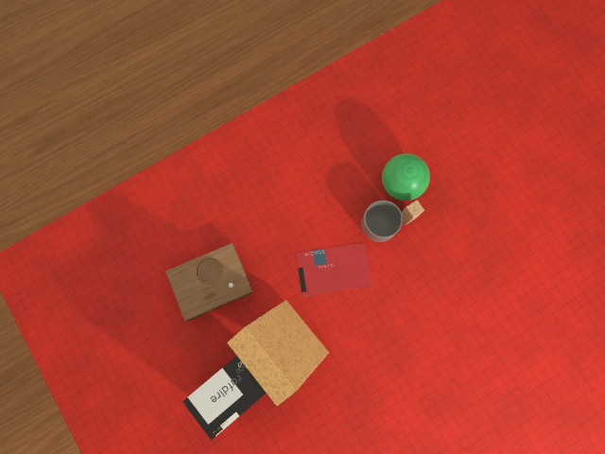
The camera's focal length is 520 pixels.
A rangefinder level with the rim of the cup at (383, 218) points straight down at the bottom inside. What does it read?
Roughly 3 centimeters.
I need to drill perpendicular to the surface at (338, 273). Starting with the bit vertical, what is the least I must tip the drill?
Roughly 0 deg.
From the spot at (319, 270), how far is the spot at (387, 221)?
Roughly 10 centimeters.
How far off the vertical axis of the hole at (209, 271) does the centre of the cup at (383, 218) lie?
Roughly 21 centimeters.
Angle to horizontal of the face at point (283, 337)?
Roughly 64 deg.
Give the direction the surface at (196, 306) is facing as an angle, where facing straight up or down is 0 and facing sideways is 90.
Roughly 0 deg.
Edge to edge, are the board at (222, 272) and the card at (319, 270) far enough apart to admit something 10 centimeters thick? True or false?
False.
